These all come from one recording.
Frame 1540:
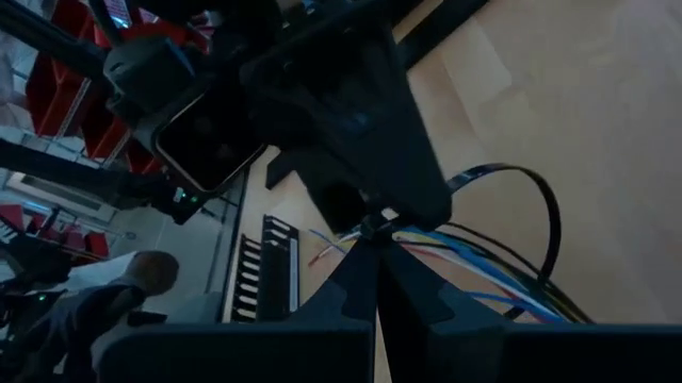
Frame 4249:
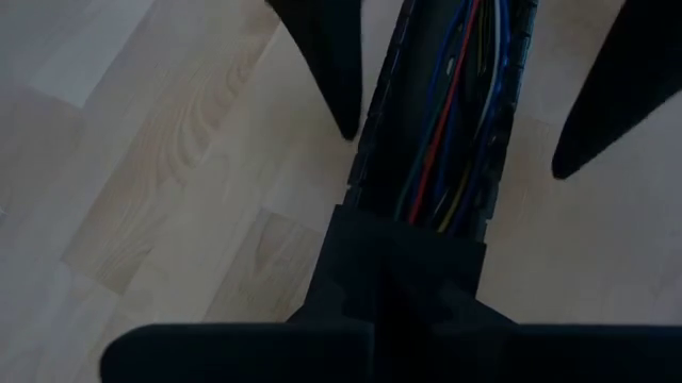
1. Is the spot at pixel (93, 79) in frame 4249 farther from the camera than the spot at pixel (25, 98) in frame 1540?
Nope
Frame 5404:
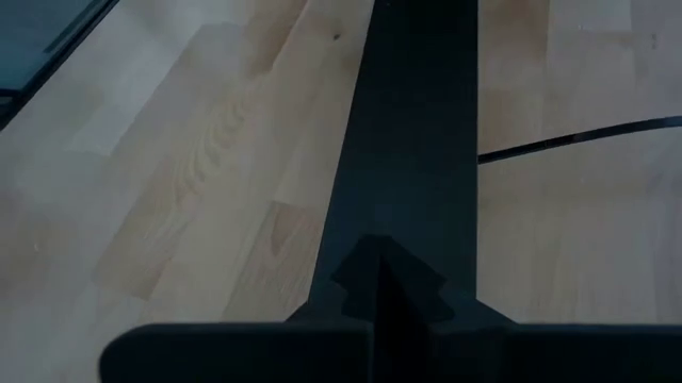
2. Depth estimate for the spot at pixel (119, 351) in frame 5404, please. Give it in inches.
1.4
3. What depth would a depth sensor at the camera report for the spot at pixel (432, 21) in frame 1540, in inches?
15.5
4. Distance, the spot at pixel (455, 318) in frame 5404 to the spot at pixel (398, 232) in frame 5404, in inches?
2.3
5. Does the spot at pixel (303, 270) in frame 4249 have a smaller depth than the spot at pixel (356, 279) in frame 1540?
Nope
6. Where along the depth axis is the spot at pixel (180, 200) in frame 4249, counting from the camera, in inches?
6.5
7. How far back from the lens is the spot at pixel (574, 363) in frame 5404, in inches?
1.4
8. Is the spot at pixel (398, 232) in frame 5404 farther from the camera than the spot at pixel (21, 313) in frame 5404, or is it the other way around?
spot at pixel (21, 313) in frame 5404
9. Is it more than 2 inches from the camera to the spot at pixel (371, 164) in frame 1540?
Yep
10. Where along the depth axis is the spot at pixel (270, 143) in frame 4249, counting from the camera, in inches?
6.5
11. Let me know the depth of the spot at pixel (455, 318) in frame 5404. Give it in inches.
2.3
